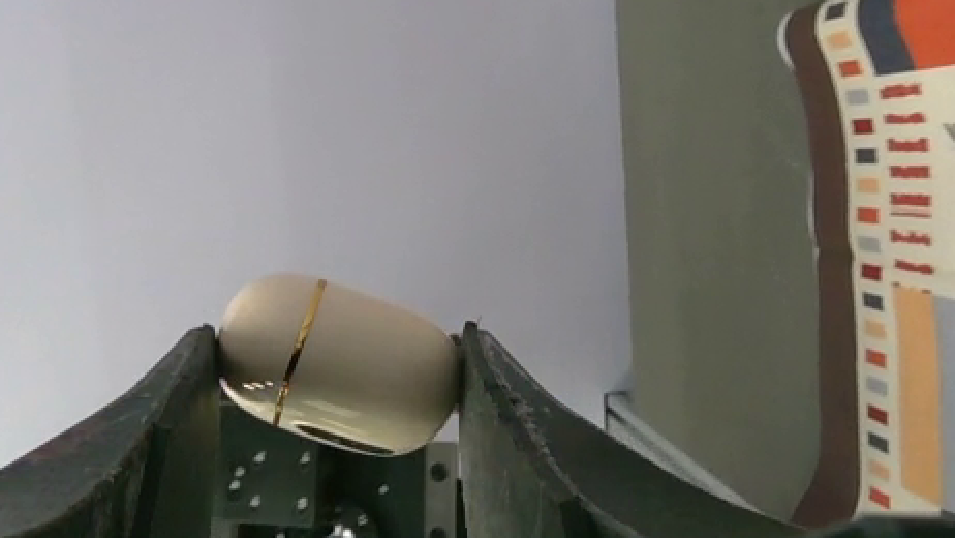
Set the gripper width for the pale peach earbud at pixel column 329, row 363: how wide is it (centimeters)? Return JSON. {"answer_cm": 2.8}
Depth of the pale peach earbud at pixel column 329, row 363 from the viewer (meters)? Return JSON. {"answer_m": 0.140}
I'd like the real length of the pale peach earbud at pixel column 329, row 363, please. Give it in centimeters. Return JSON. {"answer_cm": 4.3}
